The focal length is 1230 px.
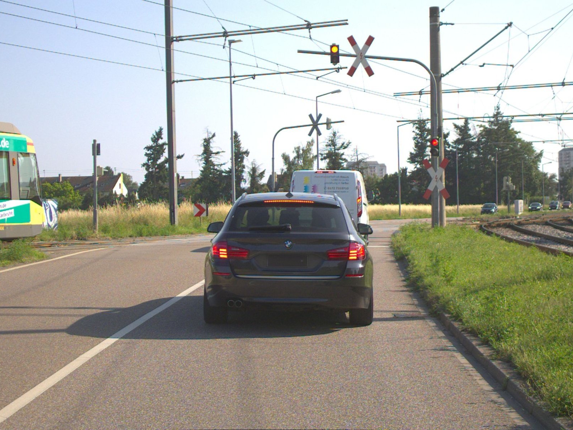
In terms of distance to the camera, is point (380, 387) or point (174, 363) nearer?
point (380, 387)

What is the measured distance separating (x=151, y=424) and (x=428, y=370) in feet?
10.2

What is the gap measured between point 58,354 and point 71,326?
229 centimetres

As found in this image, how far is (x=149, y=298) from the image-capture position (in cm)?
1677

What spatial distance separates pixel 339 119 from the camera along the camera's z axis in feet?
218

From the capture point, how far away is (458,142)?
36997 millimetres

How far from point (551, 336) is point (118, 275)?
12.0 m

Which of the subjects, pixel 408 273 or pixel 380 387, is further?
pixel 408 273

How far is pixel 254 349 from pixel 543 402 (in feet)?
13.1

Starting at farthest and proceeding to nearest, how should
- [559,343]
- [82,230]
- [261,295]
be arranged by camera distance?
1. [82,230]
2. [261,295]
3. [559,343]

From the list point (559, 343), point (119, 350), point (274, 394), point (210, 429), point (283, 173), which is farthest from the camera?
point (283, 173)

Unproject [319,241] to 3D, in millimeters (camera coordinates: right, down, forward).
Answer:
(343, 269, 12616)

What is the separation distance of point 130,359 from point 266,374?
4.71 feet

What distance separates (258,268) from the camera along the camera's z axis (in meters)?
12.6

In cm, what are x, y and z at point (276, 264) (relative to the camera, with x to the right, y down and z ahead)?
(-10, 51, 1265)

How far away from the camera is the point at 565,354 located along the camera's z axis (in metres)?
8.90

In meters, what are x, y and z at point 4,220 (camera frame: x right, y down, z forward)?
(-7.17, 0.15, 31.07)

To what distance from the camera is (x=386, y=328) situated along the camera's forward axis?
13.5 m

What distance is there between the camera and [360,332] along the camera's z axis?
1308cm

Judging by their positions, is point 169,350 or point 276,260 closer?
point 169,350

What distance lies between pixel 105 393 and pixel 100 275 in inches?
472

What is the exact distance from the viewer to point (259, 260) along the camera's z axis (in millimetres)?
12509

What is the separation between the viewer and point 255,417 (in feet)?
27.1
